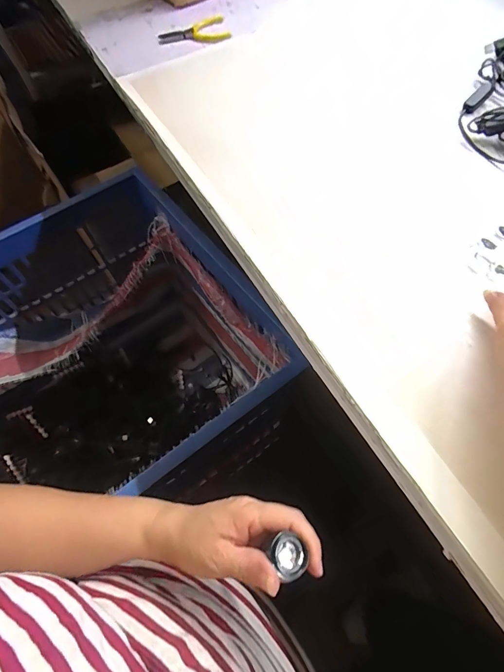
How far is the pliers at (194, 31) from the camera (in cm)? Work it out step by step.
Edges: (158, 42), (224, 19)
True span across the line of sight: about 11.7 cm
Span in the image = sqrt((224 - 158)^2 + (42 - 19)^2) = 70 px
Focal length: about 370 px
Depth = focal length * true span / span in the image = 370 * 11.7 / 70 = 61.8 cm
